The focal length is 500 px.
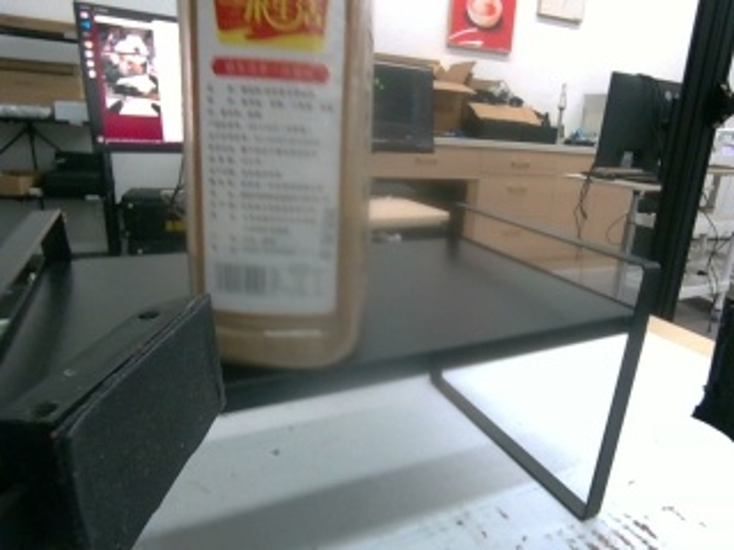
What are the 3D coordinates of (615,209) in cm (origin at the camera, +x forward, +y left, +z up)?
(221.0, -115.2, 30.4)

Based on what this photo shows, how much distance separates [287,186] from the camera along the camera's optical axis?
0.187 m

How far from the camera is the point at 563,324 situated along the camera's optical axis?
0.875 feet

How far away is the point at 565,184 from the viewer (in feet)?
10.196

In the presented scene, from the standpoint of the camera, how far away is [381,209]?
5.115ft

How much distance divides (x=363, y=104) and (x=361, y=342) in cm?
10.7

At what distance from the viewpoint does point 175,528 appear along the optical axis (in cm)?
31.9

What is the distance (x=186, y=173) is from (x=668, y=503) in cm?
38.1

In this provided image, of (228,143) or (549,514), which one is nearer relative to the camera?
(228,143)

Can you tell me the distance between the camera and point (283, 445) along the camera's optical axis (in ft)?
1.309

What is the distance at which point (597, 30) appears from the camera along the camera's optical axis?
3392 millimetres

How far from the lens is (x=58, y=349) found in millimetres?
222

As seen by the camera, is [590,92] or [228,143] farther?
[590,92]

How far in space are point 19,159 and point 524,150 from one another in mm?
2749

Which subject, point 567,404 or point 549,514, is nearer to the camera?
point 549,514

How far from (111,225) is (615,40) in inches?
137.66

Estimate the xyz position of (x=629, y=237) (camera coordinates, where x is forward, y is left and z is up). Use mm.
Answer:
(2180, -1203, 174)

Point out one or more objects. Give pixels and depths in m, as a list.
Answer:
- shelf [475, 299]: 0.300 m
- jar [274, 173]: 0.186 m
